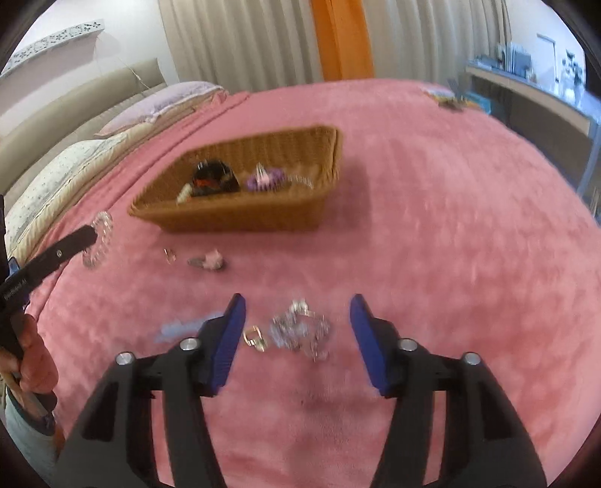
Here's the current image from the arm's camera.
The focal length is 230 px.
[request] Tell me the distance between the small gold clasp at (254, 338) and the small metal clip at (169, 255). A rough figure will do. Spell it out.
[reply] seven inches
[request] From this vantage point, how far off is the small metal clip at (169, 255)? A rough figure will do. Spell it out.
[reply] ten inches
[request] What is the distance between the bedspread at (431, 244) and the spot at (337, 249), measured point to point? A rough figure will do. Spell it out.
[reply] four inches
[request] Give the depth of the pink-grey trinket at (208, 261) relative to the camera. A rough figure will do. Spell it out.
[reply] nine inches
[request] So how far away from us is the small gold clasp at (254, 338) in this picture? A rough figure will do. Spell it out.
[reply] seven inches
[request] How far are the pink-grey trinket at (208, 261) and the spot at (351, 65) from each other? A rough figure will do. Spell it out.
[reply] seventy-six inches
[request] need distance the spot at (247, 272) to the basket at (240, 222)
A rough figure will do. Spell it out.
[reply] two inches
